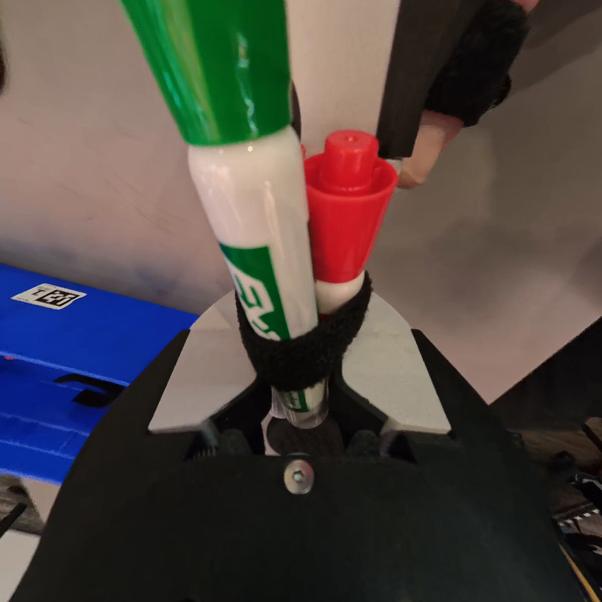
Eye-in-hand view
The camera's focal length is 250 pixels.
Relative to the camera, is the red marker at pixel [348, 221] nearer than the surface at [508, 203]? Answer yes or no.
Yes.
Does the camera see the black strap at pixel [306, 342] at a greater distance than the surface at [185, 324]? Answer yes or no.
No.
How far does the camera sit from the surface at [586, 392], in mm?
Approximately 305 millimeters.
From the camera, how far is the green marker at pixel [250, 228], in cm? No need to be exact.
Approximately 4 centimeters.
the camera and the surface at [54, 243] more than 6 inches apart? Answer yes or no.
Yes.
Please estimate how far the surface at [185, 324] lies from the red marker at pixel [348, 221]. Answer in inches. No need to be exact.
Approximately 9 inches.
